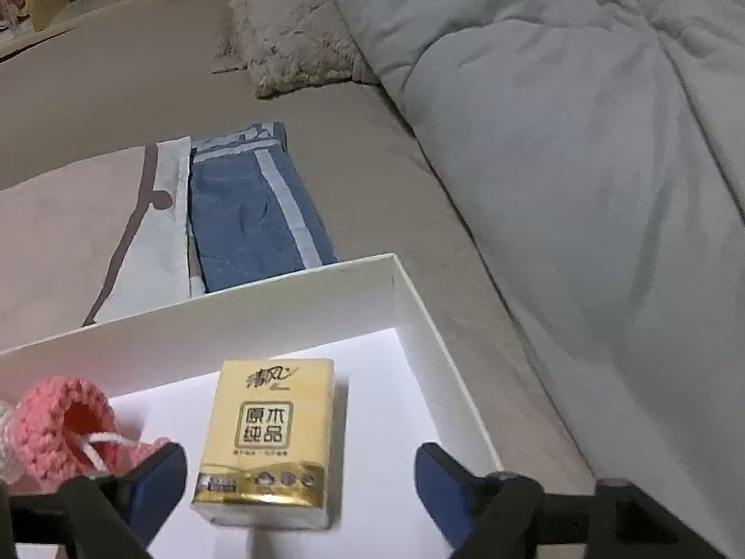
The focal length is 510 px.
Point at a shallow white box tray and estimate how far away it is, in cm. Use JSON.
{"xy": [360, 312], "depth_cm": 24.6}
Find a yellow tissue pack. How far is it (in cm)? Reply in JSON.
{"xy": [269, 436], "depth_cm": 20.0}
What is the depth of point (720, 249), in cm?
16.7
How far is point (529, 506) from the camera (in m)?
0.078
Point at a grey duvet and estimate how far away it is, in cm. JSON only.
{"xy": [629, 127], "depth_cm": 21.4}
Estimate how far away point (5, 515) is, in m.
0.068
